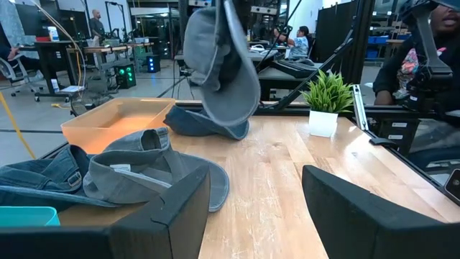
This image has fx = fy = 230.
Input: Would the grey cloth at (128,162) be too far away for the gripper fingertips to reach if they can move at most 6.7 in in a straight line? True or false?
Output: true
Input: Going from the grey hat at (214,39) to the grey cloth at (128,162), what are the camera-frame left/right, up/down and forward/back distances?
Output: 5.5 in to the left; 7.2 in down; 1.1 in forward
